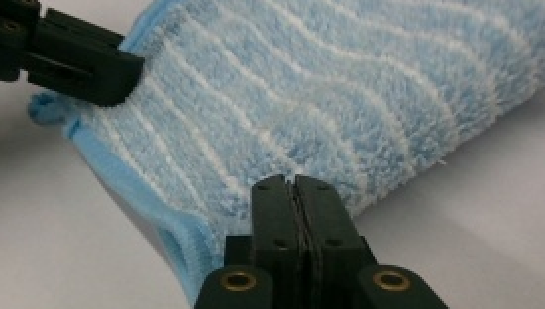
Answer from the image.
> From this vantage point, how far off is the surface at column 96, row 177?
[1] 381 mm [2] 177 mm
[2] 177 mm
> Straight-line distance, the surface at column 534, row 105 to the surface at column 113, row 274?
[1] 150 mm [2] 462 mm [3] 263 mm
[1] 150 mm
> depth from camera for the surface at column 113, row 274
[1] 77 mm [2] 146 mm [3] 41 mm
[2] 146 mm
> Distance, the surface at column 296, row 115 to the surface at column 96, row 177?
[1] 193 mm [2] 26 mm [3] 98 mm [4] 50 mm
[3] 98 mm
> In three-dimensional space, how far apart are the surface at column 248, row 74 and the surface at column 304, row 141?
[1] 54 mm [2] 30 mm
[1] 54 mm
